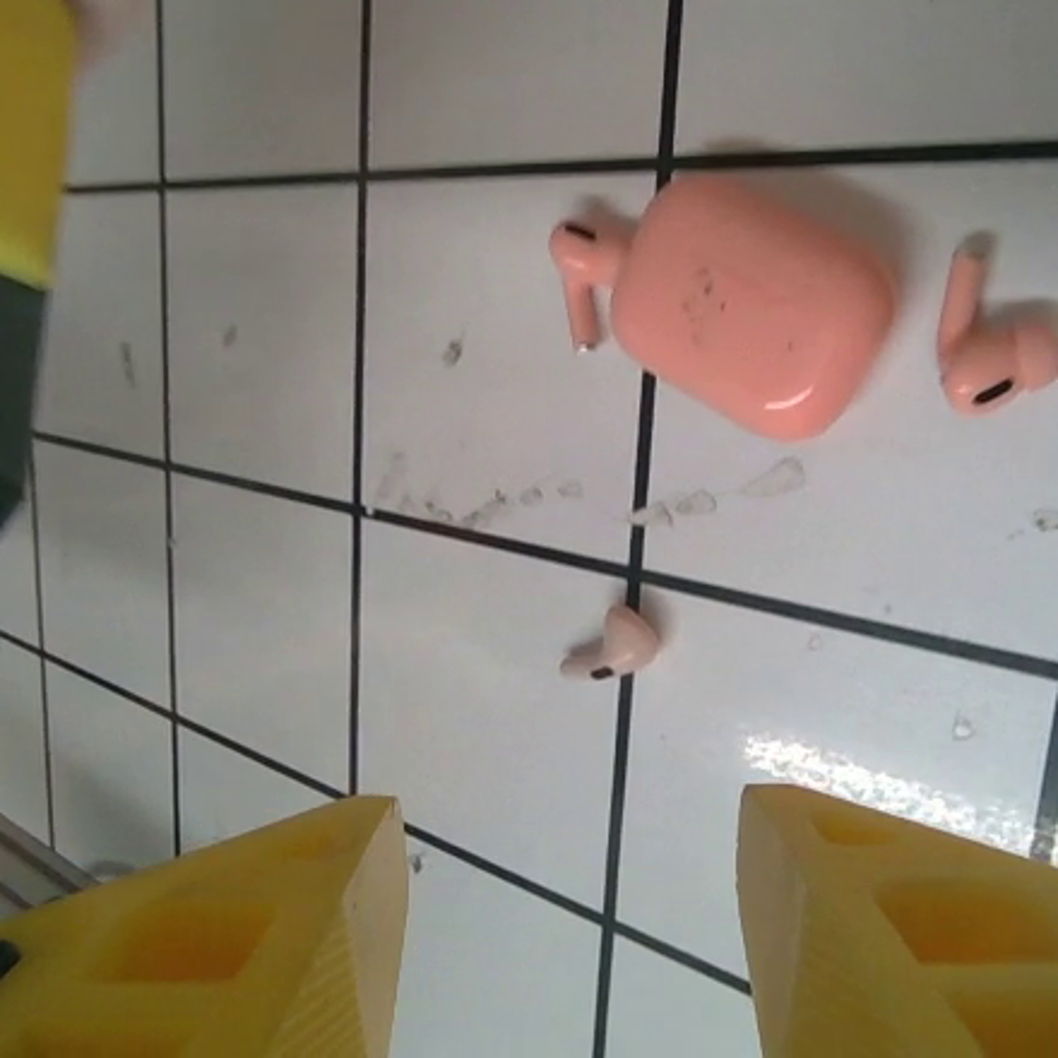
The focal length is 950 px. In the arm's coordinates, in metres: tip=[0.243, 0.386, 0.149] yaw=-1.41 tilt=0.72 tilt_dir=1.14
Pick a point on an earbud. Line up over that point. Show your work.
Earbud: at (631, 643)
Spot straight below the gripper: (939, 604)
Error right in the picture ≈ -0.070 m
Error up in the picture ≈ -0.016 m
Picture right, in the arm's axes = (cos(yaw), sin(yaw)) = (cos(-1.41), sin(-1.41)) = (0.160, -0.987)
Picture up, in the arm's axes = (-sin(yaw), cos(yaw)) = (0.987, 0.160)
Move = error right * picture right + error up * picture up = -0.070 * (0.160, -0.987) + (-0.016) * (0.987, 0.160) = (-0.027, 0.067) m
Goal = tip + move = (0.243, 0.386) + (-0.027, 0.067) = (0.216, 0.453) m
Length of the move = sqrt((-0.027)^2 + 0.067^2) = 0.072 m
Lined up already (within 0.02 m)? 0.072 >= 0.02, so no
